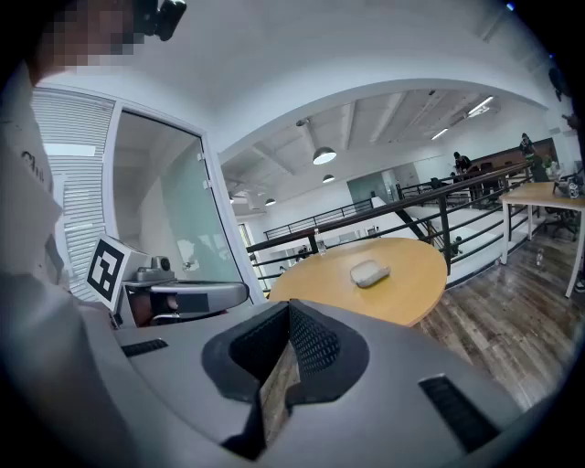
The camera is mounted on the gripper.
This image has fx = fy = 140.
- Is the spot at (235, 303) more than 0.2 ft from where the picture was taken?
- Yes
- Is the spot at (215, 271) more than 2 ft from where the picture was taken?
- Yes
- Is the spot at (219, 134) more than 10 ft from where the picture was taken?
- No
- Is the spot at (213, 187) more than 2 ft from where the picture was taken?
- Yes
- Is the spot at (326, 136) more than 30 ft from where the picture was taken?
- No
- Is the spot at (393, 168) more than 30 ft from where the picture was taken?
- No
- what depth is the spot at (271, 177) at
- 20.1 ft
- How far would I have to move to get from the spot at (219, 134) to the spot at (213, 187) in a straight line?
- 2.4 ft
